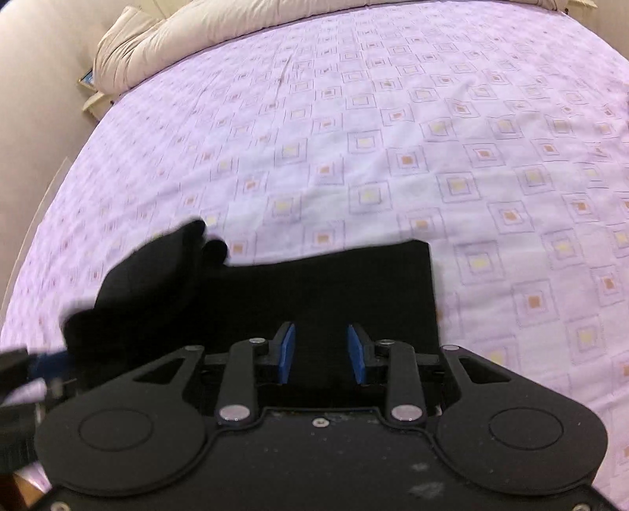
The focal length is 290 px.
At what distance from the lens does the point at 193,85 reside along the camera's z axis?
56.8 centimetres

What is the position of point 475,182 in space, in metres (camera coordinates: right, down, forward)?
(0.151, -0.082, 0.249)

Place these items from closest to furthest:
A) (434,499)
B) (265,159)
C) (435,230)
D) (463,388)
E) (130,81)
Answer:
(434,499), (463,388), (435,230), (265,159), (130,81)

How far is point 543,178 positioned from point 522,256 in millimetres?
107

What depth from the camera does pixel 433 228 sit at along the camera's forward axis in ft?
0.785

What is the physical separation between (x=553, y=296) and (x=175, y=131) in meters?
0.617

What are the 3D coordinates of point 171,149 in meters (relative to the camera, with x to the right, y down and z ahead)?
(-0.263, -0.205, 0.434)

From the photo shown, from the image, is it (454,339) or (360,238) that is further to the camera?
(360,238)

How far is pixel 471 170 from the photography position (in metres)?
0.257

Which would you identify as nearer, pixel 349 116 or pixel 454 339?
pixel 454 339

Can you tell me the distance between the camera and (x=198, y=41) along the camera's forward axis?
2.215 feet

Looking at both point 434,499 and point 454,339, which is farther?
point 454,339

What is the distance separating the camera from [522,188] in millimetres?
231

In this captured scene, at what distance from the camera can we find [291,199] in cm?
29.6

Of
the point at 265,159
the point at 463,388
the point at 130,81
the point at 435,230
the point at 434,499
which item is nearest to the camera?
the point at 434,499

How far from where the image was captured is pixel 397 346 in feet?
0.308

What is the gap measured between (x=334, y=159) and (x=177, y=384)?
291 mm

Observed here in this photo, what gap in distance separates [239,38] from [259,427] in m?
1.002

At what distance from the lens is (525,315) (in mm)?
184

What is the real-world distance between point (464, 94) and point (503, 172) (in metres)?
0.155

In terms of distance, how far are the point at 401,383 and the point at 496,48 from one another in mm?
622

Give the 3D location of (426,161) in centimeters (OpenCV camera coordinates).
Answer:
(11.0, -10.9, 27.6)

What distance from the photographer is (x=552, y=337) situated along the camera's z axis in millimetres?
169
